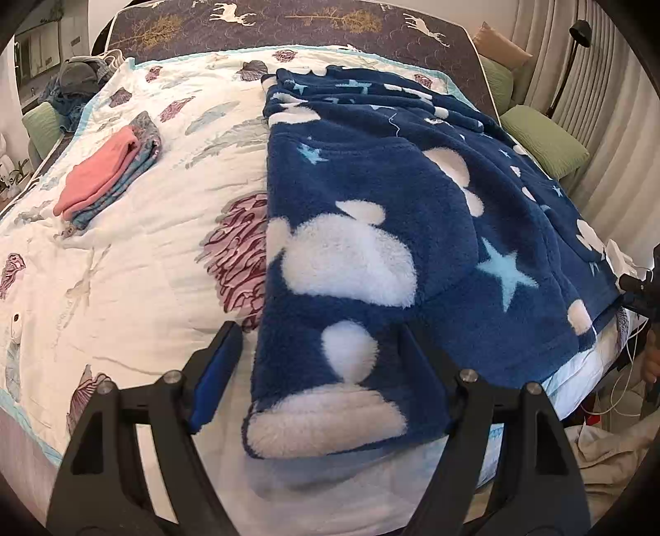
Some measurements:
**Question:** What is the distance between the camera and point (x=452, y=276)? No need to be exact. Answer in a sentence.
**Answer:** The depth is 11 centimetres.

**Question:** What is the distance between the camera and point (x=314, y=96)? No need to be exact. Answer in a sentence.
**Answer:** The depth is 29 centimetres.

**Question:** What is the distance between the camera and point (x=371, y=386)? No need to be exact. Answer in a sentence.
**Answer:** The depth is 8 centimetres.

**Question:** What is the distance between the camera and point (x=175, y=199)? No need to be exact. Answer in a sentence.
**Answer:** The depth is 20 centimetres.

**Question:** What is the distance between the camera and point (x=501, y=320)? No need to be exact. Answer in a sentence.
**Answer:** The depth is 11 centimetres.

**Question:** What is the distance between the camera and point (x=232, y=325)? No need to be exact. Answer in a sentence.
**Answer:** The depth is 10 centimetres.

